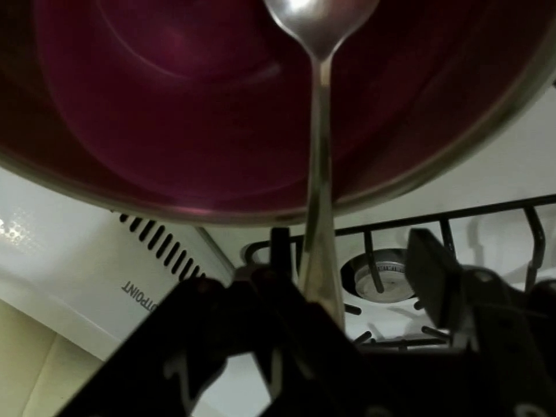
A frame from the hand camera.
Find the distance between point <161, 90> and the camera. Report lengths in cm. Approx. 16.4 cm.
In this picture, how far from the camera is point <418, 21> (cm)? Approx. 14.3 cm.
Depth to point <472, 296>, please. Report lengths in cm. Approx. 11.5 cm.
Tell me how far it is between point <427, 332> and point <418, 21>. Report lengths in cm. Approx. 33.0 cm.
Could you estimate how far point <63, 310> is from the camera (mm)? Approx. 259 mm.
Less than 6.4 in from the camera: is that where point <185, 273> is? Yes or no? No.
